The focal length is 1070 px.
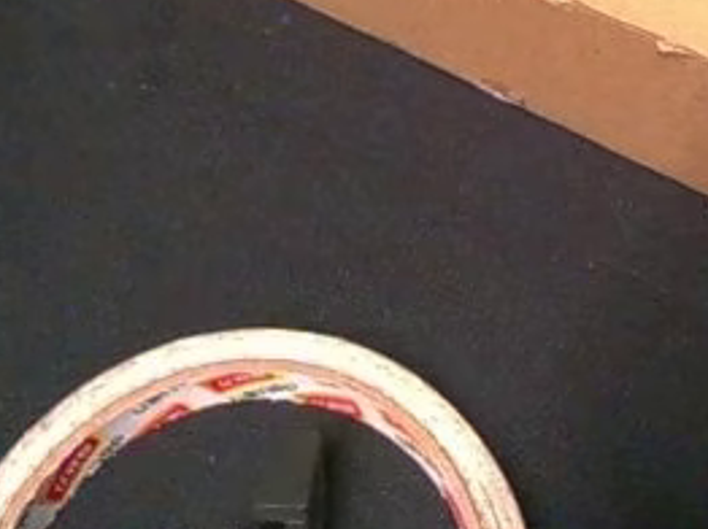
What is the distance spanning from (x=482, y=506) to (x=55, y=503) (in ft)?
0.23

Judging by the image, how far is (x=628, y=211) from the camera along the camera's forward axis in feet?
0.69

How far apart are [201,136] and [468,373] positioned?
0.260ft

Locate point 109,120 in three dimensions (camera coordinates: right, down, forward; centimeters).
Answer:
(-5.2, -3.2, 23.5)

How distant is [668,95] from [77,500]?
0.13 metres

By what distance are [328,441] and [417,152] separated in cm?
6.4

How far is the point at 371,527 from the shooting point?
0.602ft

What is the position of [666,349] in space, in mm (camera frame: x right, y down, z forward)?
(58, 16, 194)

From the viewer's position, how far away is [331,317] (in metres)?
0.20

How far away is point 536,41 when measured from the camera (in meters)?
0.20

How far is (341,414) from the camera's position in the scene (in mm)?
195

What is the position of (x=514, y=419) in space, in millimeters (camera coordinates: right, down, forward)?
(29, 27, 190)

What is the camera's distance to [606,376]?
192 mm

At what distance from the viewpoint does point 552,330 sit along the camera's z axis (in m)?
0.20

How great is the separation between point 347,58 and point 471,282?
64 mm

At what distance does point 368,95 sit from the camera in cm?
23.2

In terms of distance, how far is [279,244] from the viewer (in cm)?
21.4

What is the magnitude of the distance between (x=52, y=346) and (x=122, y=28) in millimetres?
81
